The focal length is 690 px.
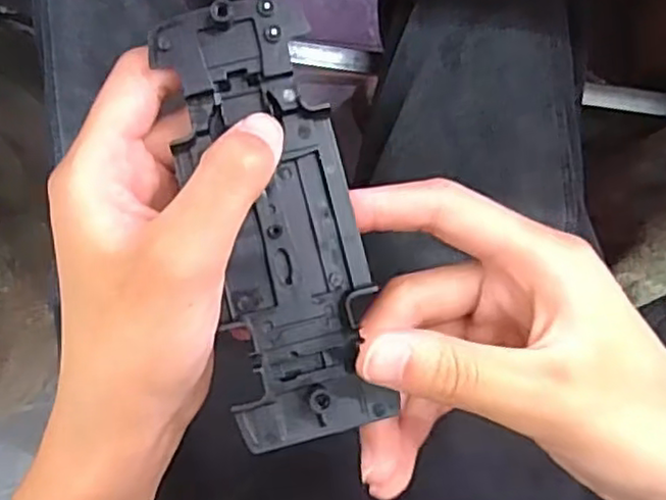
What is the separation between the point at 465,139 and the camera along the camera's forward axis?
1.463 feet

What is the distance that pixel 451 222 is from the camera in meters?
0.206

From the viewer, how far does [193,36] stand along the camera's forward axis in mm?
195

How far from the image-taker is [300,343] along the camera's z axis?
0.657 ft

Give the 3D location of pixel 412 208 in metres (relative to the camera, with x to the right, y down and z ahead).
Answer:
(0.023, -0.012, 0.206)

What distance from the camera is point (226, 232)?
0.583 feet

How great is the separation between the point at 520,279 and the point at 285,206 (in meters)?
0.070

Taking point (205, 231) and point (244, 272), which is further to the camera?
point (244, 272)

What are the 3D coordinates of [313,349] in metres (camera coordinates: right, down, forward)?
(-0.006, 0.029, 0.201)

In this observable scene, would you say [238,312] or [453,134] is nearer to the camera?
[238,312]

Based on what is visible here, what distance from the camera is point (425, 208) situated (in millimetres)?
206

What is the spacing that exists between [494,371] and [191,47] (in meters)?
0.123

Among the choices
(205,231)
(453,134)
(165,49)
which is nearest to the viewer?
(205,231)

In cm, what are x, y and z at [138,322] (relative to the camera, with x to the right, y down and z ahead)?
(-5.1, 1.9, 17.7)

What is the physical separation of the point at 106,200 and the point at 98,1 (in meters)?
0.274

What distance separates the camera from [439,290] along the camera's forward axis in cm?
21.6

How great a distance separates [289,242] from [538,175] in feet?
0.919

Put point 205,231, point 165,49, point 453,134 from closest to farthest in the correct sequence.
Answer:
point 205,231
point 165,49
point 453,134

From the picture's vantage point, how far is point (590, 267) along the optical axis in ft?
0.656

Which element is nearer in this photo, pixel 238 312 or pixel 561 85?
pixel 238 312

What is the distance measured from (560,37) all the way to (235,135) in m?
0.337

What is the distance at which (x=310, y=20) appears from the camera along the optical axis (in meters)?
0.937

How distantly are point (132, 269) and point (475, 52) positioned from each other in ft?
1.080
